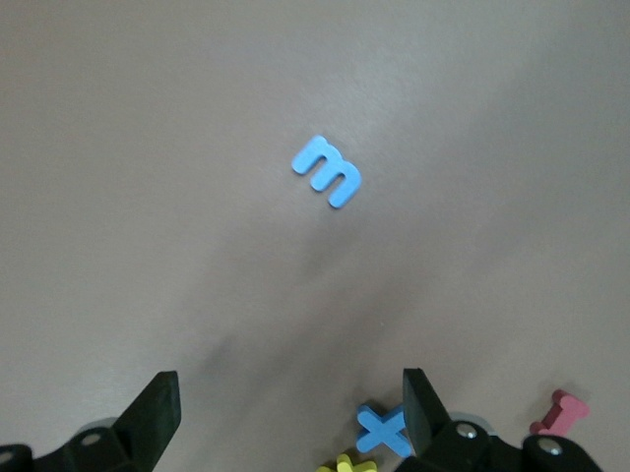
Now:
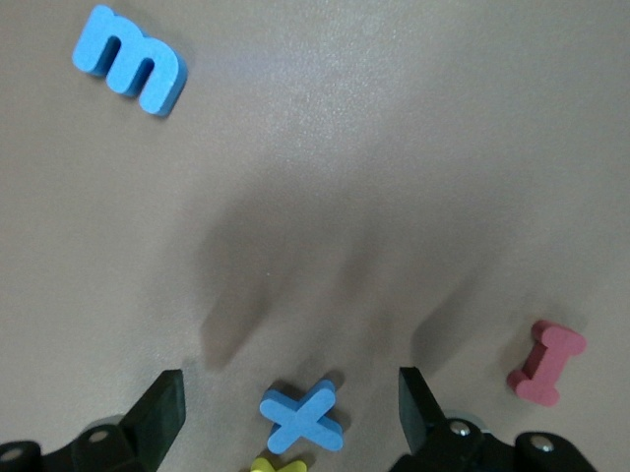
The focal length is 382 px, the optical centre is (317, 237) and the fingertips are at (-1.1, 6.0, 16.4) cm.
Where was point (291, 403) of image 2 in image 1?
[378, 417]
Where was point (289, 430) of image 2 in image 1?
[375, 436]
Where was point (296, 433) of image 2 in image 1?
[379, 439]
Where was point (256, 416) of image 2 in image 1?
[350, 422]
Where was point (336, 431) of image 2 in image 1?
[407, 442]
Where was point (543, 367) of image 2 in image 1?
[558, 422]
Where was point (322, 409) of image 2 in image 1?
[401, 425]
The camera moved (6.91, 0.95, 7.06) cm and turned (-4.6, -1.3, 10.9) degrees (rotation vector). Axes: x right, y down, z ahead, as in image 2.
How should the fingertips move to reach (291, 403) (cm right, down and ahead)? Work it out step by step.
Same point in image 1: (378, 417)
Lens distortion: small
With the camera's turn undone = (378, 417) rotated by (4.6, 1.3, -10.9) degrees = (414, 367)
Shift in x = 414 − 291 = 123 px
Pixels from centre = 414 − 317 = 97 px
Depth = (focal length × move right − pixels from centre × move ahead) / shift = (382 × 6.91 − 97 × 7.06) / 123 = (2639.62 − 684.82) / 123 = 1954.8 / 123 = 15.9 cm
Right of the camera = (x − centre x) × depth / focal length = (291 − 317) × 15.9 / 382 = -1.1 cm
Down from the camera = (y − centre y) × depth / focal length = (403 − 237) × 15.9 / 382 = 6.9 cm
Offset = (right, down, depth) − fingertips = (-1.1, 6.9, 15.9) − (-1.1, 6.0, 16.4) = (0.0, 0.9, -0.5) cm
Between the fingers? yes
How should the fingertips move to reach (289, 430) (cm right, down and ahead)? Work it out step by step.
Same point in image 1: (375, 436)
Lens distortion: small
With the camera's turn undone = (375, 436) rotated by (4.6, 1.3, -10.9) degrees = (414, 385)
Shift in x = 414 − 289 = 125 px
Pixels from centre = 414 − 317 = 97 px
Depth = (focal length × move right − pixels from centre × move ahead) / shift = (382 × 6.91 − 97 × 7.06) / 125 = (2639.62 − 684.82) / 125 = 1954.8 / 125 = 15.6 cm
Right of the camera = (x − centre x) × depth / focal length = (289 − 317) × 15.6 / 382 = -1.1 cm
Down from the camera = (y − centre y) × depth / focal length = (430 − 237) × 15.6 / 382 = 7.9 cm
Offset = (right, down, depth) − fingertips = (-1.1, 7.9, 15.6) − (-1.1, 6.0, 16.4) = (0.0, 1.9, -0.8) cm
Between the fingers? no
